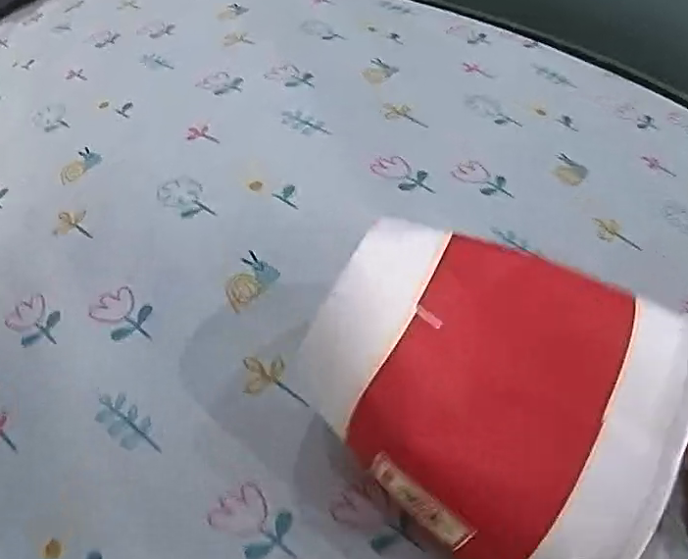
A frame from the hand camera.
**I want the depth gap: how far behind the point at (359, 409) is the point at (473, 26) (cm)? A rough figure will do. Leave out the unit.**
19

**Let me know whether the point at (516, 422) is farther from the camera than 6 cm. Reply YES or NO.**
YES.

**Which has the larger depth value, the point at (60, 333) or the point at (124, 219)?**
point at (124, 219)

**Can you measure the point at (124, 219) to the point at (359, 409) (cm)? A rough figure will do. Leave out the unit.**
12

**In this picture, how far from the camera is the point at (350, 31) (cm)? A rough figure will do. Leave out the unit.**
30

**camera to the point at (170, 183) distance pls
Answer in cm. A rough figure will do. Leave out the unit.**
22

